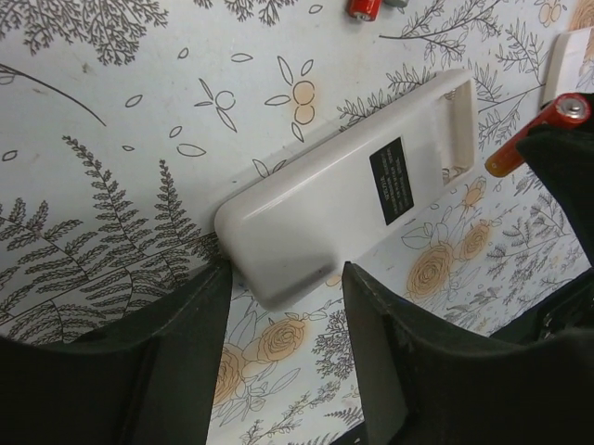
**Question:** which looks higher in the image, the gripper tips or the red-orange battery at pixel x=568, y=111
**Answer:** The red-orange battery at pixel x=568, y=111

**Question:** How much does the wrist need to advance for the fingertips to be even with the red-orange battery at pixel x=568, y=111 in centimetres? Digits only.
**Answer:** 1.2

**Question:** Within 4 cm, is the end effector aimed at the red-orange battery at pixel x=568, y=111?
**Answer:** No

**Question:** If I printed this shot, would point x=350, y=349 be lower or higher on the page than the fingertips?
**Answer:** Lower

